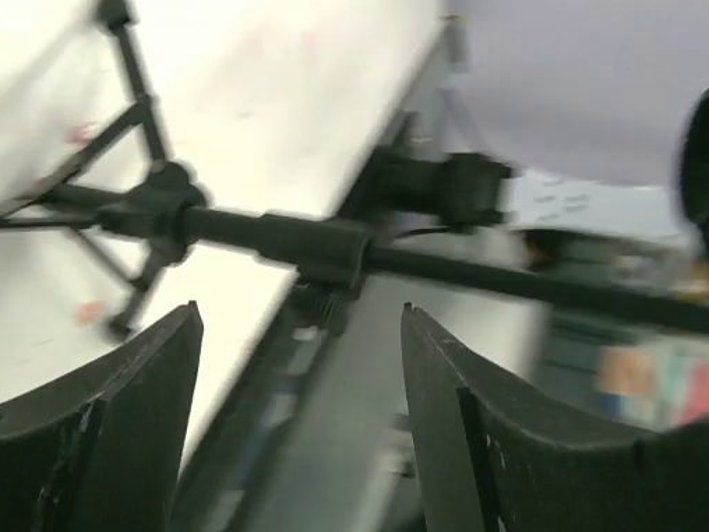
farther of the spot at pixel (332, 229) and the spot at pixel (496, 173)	spot at pixel (496, 173)
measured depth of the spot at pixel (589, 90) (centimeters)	79.9
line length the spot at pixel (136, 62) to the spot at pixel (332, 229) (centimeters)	15.5
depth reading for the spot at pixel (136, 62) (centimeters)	25.6
